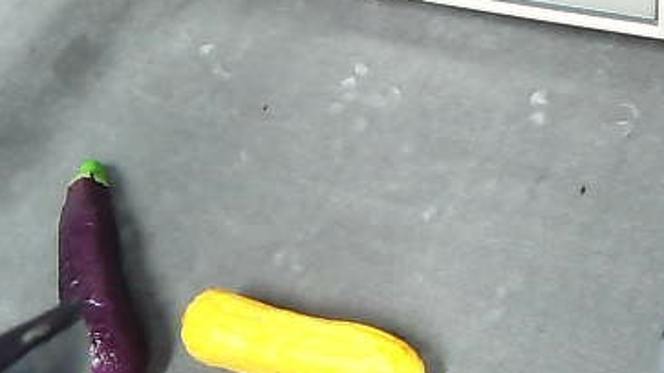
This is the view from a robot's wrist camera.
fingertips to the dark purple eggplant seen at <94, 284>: 36.6 cm
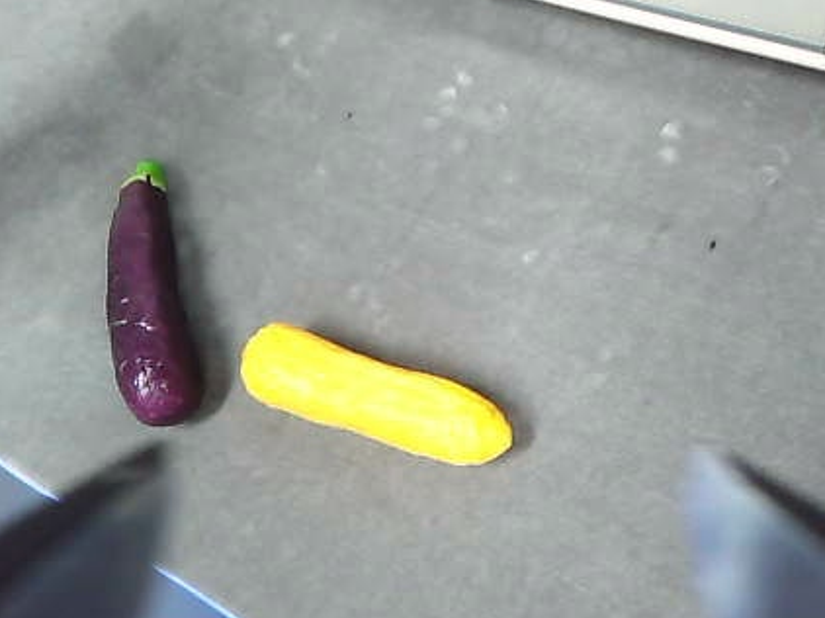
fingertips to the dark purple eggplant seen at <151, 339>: 32.3 cm
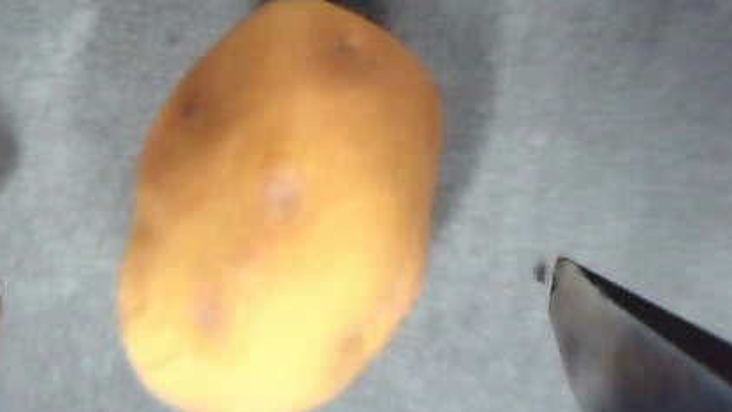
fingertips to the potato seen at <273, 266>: 2.1 cm
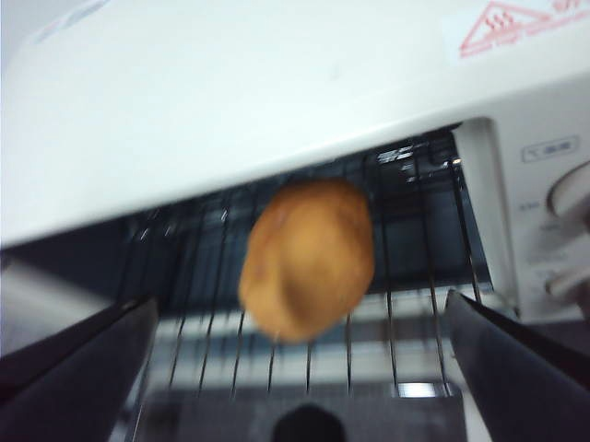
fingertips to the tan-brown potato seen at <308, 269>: 5.2 cm
